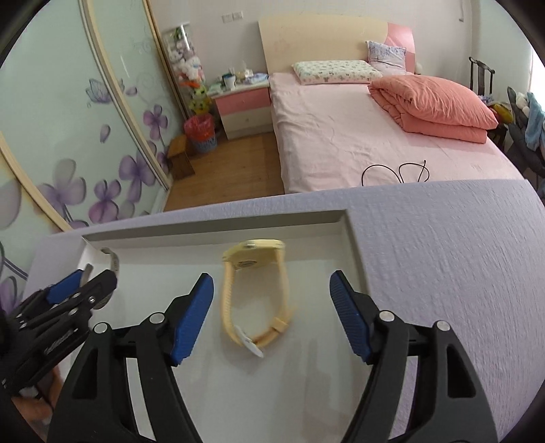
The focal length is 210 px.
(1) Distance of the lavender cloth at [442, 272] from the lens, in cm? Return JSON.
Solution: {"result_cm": 14.2}
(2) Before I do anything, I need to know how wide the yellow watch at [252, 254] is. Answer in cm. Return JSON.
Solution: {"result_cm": 4.8}
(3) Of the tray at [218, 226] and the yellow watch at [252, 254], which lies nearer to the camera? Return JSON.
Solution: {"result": "yellow watch"}
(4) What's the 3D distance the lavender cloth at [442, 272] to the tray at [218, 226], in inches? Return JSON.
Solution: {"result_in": 8.4}
